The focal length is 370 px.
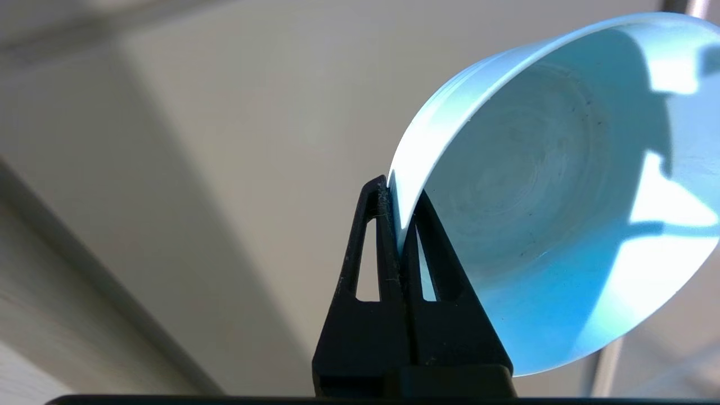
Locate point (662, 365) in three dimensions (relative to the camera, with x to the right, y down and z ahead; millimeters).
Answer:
(367, 188, 444)

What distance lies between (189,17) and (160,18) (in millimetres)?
10

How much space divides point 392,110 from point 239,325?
147 mm

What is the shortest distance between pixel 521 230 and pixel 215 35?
0.533ft

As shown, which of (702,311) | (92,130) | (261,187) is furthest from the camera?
(702,311)

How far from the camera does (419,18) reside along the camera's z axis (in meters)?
0.166

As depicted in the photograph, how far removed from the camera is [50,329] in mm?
174

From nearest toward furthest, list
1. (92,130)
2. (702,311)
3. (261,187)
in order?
(92,130), (261,187), (702,311)

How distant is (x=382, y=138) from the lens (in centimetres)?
18.7

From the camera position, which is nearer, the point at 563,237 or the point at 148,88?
the point at 148,88

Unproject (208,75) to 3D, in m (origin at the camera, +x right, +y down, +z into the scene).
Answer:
(-0.061, -0.054, 0.147)

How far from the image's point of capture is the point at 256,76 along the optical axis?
0.503 ft

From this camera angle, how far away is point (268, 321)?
0.217 m

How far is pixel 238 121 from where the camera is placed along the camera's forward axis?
159 mm

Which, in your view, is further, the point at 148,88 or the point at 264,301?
the point at 264,301

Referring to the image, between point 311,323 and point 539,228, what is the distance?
143 mm

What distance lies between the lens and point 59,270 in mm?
163

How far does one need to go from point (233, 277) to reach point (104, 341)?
71 millimetres

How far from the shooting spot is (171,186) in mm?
162

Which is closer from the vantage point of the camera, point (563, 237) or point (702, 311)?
point (563, 237)

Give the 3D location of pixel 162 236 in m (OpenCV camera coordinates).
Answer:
(-0.093, 0.012, 0.171)

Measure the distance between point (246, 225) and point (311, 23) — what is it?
0.324 ft

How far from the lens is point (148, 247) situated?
172 millimetres
